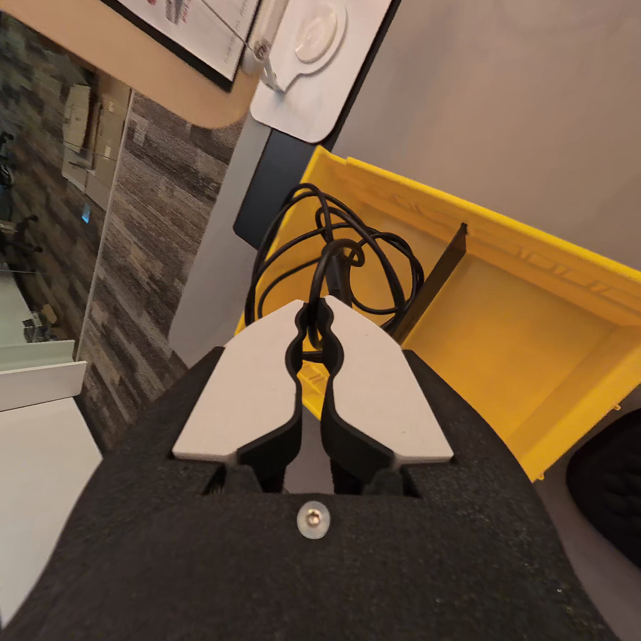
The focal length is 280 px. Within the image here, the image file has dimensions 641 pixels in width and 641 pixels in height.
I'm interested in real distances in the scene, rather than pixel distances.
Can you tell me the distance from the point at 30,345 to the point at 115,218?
146.4 centimetres

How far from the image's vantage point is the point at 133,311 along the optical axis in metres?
2.118

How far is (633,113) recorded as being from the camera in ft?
0.737

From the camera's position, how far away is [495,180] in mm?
274

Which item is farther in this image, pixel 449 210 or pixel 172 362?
pixel 172 362

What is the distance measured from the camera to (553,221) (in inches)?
9.93

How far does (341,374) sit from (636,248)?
0.289 m

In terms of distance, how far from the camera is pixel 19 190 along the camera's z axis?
362.9 cm

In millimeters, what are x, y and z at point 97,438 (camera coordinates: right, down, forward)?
(-2019, 1072, 2548)

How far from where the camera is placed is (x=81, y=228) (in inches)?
102.07

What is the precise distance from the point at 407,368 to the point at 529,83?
0.326 m

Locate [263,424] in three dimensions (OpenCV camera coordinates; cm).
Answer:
(-1.4, 2.6, 6.9)

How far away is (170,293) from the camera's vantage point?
6.054ft

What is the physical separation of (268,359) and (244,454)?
0.032 m

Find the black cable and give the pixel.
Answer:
(330, 245)

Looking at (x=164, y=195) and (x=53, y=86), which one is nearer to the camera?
(x=164, y=195)

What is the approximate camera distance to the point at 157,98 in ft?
0.784

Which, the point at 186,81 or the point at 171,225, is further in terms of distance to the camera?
the point at 171,225
